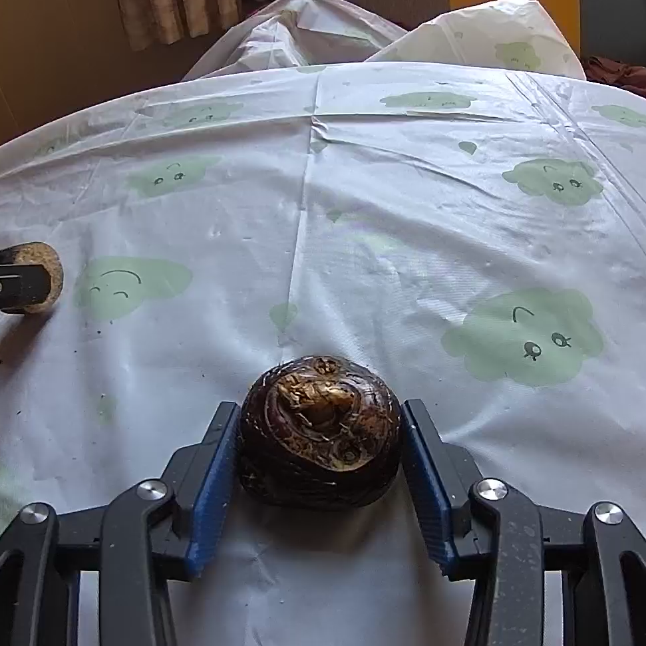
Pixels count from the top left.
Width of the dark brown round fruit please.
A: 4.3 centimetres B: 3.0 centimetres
A
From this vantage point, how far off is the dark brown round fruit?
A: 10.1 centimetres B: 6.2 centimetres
A
